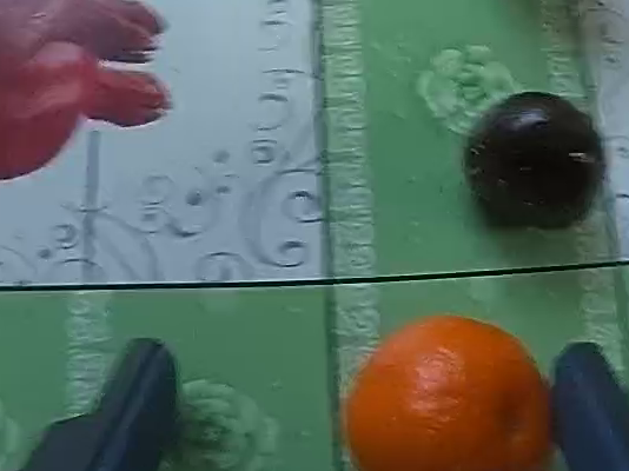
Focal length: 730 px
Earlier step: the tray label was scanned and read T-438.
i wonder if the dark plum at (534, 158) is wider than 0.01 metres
Yes
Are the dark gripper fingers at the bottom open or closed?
Open, spread apart
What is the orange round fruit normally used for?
It is normally peeled and eaten.
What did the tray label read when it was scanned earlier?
The tray label read T-438.
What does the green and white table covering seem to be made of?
Plastic or vinyl, it seems
